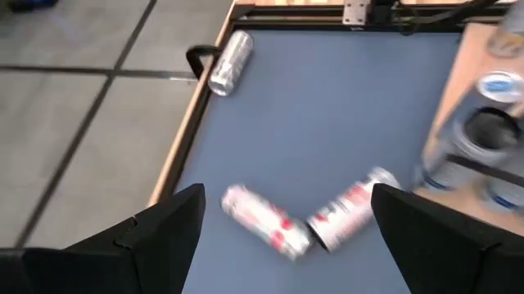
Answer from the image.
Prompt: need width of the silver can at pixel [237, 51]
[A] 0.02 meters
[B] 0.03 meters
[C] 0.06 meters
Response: C

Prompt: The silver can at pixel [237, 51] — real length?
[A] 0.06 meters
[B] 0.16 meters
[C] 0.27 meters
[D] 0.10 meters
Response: B

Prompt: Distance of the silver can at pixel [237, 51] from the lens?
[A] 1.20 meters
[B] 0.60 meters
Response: B

